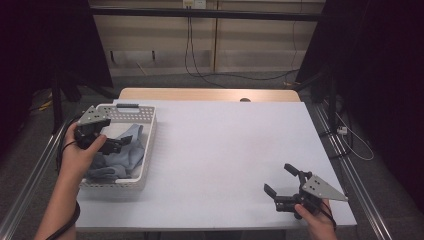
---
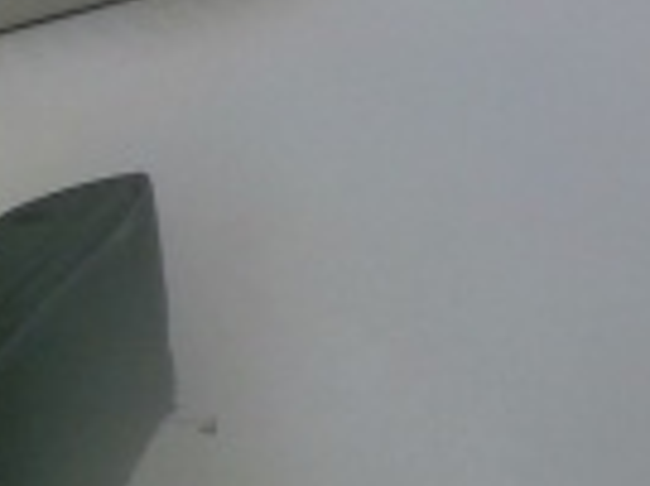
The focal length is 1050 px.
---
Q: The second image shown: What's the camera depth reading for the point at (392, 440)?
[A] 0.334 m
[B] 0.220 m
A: B
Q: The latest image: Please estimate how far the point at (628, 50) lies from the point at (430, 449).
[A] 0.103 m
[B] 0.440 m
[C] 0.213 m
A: C
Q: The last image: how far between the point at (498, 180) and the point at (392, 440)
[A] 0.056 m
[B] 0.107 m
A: B
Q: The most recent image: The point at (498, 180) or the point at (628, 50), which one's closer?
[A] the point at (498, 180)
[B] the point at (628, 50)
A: A
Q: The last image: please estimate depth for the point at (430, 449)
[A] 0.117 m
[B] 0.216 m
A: B
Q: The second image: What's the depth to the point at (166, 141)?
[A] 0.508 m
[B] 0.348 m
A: B
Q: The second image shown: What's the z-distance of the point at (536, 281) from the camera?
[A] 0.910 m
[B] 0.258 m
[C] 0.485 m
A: B
